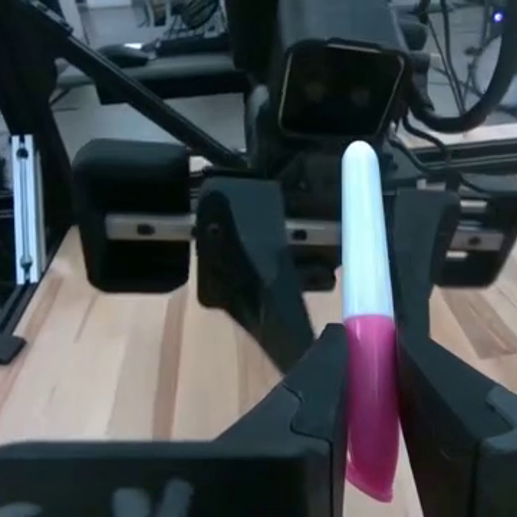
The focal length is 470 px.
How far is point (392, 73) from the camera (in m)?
0.177
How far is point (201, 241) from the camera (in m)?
0.174
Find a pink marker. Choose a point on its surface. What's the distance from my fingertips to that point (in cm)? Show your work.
Where the fingertips would meet: pixel (372, 340), depth ≈ 10.9 cm
Pink marker: pixel (368, 308), depth ≈ 10.6 cm
Ahead = object depth - fingertip depth = 10.6 - 10.9 = -0.3 cm
Right of the fingertips ≈ -0.1 cm
Down from the fingertips ≈ -0.8 cm
Total distance = sqrt(ahead^2 + right^2 + down^2) = sqrt((-0.3)^2 + (-0.1)^2 + (-0.8)^2) = 0.9 cm
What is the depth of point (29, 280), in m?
0.445
